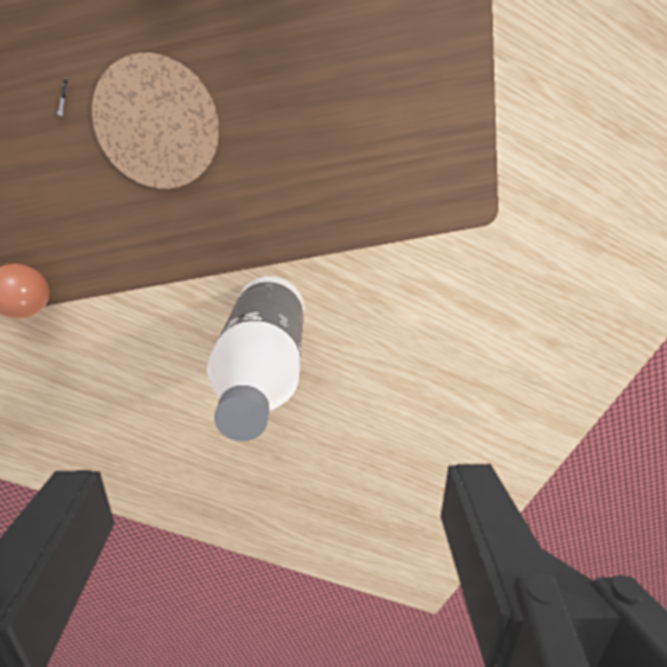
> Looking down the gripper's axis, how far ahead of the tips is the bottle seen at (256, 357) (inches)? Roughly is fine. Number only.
6
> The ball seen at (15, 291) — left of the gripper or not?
Yes.
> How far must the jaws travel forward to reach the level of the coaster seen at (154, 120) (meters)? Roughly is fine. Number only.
0.31
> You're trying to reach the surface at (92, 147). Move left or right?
left
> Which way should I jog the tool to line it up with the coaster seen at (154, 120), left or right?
left
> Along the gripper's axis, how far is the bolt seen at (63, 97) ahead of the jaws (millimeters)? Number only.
309
